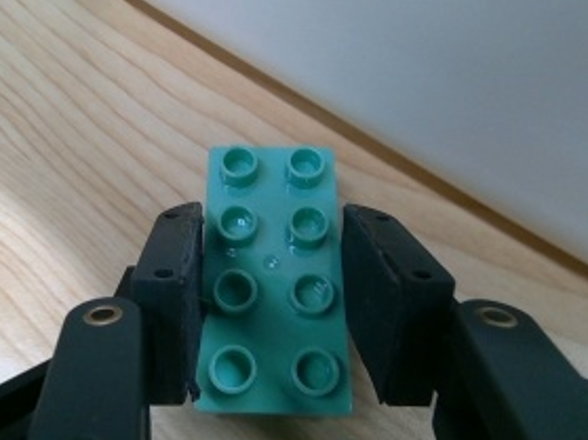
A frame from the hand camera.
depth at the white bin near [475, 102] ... 10.0 cm.
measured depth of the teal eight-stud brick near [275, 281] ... 9.6 cm.
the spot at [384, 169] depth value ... 13.7 cm.
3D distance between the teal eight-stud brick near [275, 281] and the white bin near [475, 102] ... 5.6 cm.
